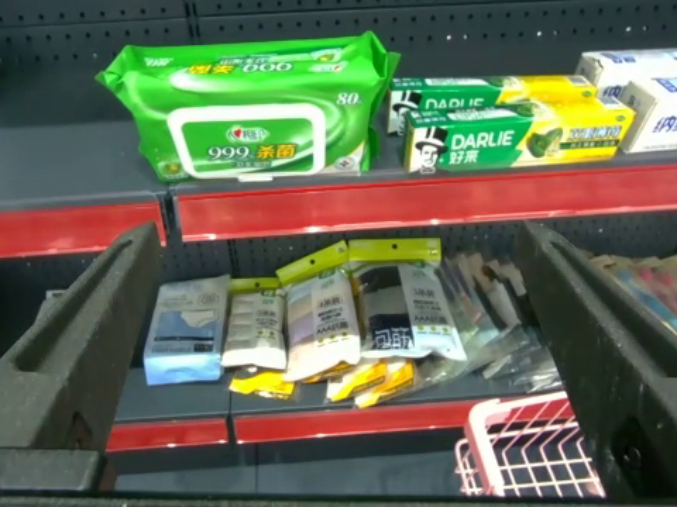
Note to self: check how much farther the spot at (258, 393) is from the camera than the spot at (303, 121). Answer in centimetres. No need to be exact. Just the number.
37
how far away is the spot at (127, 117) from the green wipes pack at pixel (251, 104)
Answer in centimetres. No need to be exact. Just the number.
24
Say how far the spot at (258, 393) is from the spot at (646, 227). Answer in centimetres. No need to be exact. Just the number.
77
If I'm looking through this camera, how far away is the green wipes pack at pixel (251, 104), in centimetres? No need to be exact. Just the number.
33
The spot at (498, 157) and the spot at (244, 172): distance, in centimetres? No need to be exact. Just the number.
22
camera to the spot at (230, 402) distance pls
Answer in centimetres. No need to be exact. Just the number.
69
